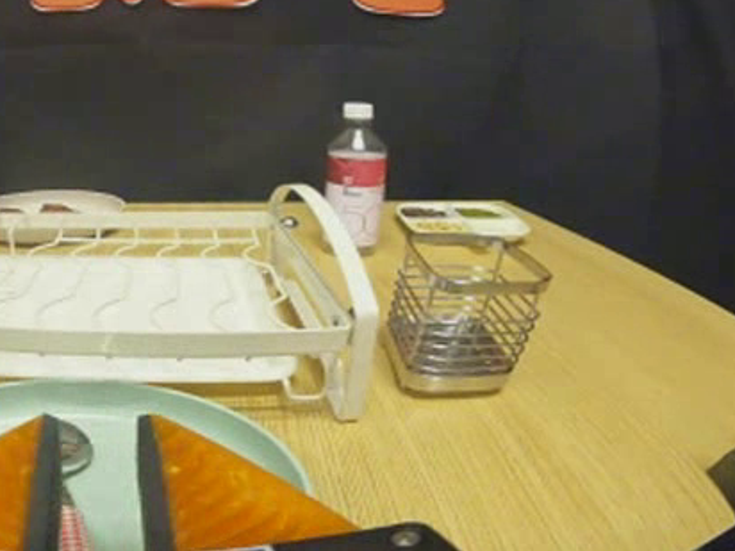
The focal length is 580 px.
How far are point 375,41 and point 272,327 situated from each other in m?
0.580

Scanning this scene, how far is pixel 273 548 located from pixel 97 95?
800 millimetres

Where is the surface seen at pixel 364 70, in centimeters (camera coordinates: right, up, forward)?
(1.7, 33.3, 82.0)

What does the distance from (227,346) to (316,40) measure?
639 millimetres

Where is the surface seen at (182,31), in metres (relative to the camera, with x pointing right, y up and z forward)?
(-0.230, 0.391, 0.721)

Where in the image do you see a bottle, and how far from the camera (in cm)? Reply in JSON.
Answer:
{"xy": [355, 173], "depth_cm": 58.6}

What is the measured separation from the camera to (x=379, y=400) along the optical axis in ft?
1.184

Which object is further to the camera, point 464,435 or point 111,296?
point 111,296

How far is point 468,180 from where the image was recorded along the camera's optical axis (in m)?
0.935

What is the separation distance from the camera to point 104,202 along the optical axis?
723 mm

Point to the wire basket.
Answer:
(464, 309)

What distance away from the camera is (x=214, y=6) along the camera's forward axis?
72.1cm

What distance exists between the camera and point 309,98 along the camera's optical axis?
0.811 metres

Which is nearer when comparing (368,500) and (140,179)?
(368,500)

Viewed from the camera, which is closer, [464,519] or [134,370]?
[464,519]

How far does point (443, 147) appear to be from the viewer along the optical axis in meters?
0.902

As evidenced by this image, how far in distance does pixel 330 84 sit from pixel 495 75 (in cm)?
28.1

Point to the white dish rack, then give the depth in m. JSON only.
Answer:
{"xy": [27, 291], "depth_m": 0.423}

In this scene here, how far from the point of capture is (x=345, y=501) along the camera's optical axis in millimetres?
265

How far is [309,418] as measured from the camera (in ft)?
1.085
